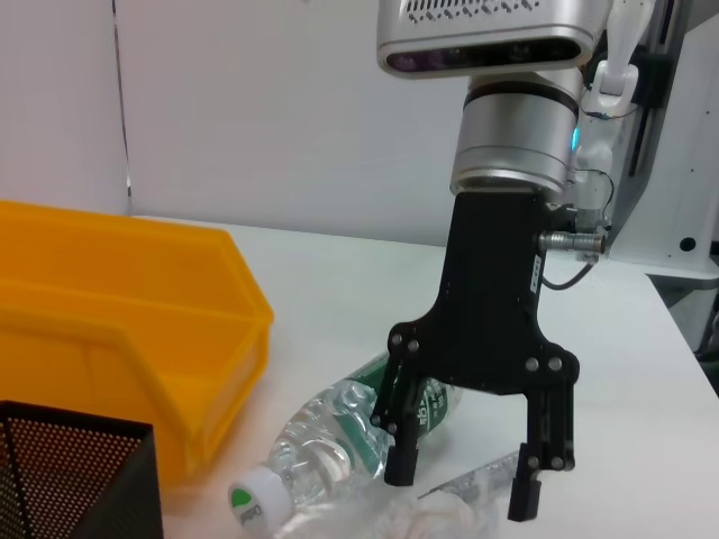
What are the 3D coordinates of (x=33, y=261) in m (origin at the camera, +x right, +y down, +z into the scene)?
(-0.229, -0.008, 0.497)

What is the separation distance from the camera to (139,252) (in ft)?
1.567

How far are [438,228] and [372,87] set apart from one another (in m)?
0.178

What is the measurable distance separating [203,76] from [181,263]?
354 millimetres

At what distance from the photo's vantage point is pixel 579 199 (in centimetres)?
187.1

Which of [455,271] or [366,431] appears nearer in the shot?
[455,271]

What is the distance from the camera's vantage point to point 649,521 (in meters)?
0.410

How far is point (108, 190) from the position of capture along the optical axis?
0.778 meters

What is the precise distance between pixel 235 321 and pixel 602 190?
1.576 m

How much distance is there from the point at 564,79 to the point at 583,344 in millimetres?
346

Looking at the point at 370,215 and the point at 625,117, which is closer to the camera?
the point at 370,215

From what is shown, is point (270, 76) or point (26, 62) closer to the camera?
point (26, 62)

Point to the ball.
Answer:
[421,522]

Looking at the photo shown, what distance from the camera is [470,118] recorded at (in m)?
0.317

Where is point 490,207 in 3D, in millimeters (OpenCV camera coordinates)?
(62, -29, 308)

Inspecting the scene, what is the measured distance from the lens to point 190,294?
483 millimetres

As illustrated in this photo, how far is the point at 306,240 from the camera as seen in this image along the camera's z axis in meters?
0.784

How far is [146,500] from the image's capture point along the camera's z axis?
28.9 centimetres
